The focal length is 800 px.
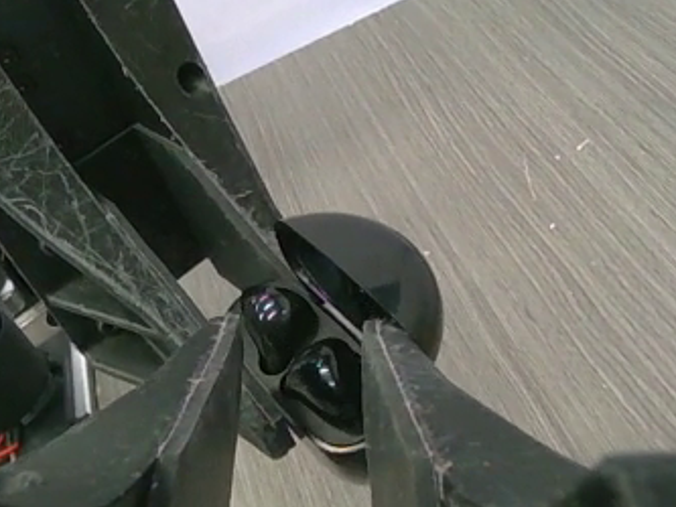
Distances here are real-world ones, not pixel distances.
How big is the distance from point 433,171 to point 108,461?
44.7 centimetres

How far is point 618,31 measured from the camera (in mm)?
545

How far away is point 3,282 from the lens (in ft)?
1.372

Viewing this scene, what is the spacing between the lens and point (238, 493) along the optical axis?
406 mm

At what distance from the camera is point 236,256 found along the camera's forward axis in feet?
0.661

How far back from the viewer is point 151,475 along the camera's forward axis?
0.253 feet

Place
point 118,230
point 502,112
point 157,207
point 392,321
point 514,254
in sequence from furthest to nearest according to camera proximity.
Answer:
point 502,112, point 514,254, point 157,207, point 118,230, point 392,321

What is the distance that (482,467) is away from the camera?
0.260 ft

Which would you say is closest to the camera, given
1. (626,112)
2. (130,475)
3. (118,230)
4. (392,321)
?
(130,475)

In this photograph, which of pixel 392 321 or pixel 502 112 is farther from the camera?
pixel 502 112

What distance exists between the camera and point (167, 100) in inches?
7.36

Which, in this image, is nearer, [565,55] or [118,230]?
[118,230]

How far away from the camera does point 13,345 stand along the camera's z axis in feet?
1.467

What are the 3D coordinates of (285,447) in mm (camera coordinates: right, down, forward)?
(-12, 42, 176)

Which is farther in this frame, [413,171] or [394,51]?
[394,51]

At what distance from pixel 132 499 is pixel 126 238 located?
11.7 cm

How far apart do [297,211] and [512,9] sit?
0.766 feet

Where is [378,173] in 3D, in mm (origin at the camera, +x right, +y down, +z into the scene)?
(27, -53, 530)

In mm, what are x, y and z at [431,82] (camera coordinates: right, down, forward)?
(67, -124, 574)

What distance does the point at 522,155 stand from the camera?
0.498 meters

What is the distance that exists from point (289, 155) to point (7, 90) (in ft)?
1.322

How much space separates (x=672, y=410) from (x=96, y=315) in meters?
0.275

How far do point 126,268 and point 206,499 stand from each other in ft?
0.271
